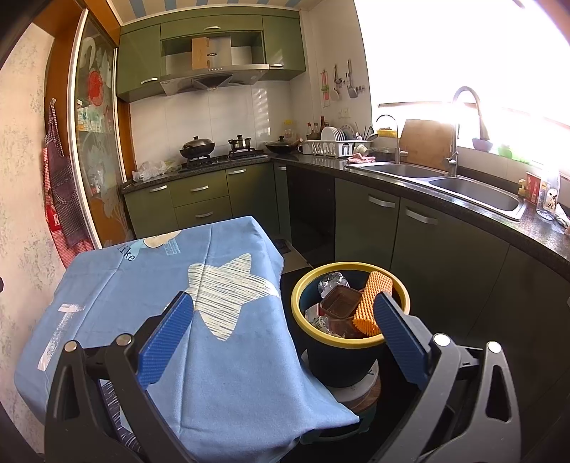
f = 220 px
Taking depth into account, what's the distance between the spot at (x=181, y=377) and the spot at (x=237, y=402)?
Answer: 3.2 inches
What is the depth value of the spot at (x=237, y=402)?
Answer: 7.2 inches
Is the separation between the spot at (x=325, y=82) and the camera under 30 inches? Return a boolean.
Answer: False
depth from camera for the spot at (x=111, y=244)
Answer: 43.5 inches
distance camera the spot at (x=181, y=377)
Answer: 8.3 inches
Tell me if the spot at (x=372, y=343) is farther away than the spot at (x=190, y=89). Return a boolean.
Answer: False
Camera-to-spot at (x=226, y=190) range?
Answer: 66.4 inches
